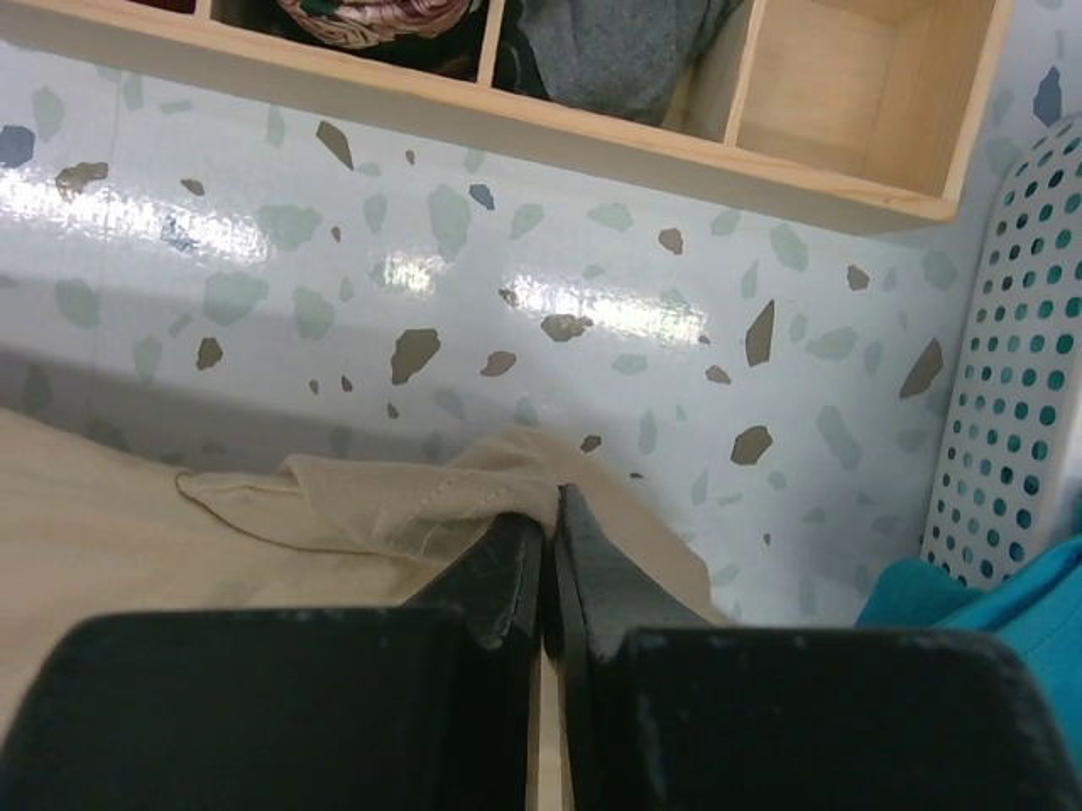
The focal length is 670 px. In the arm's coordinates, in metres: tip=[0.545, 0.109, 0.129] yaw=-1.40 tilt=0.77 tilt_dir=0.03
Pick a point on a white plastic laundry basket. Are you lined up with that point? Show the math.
White plastic laundry basket: pixel (1008, 473)
Where the gripper would land if lowered straight down: (512, 427)
Offset right in the image ≈ 0.167 m
Offset up in the image ≈ -0.012 m
Image right, in the arm's axes = (cos(yaw), sin(yaw)) = (cos(-1.40), sin(-1.40)) = (0.170, -0.985)
Image up, in the arm's axes = (-sin(yaw), cos(yaw)) = (0.985, 0.170)
Move = offset right × image right + offset up × image up = 0.167 × (0.170, -0.985) + (-0.012) × (0.985, 0.170) = (0.017, -0.167) m
Target = tip + move = (0.545, 0.109) + (0.017, -0.167) = (0.562, -0.058) m
Length of the move = √(0.017² + (-0.167)²) = 0.168 m
Lined up (within 0.02 m)? 0.168 ≥ 0.02, so no
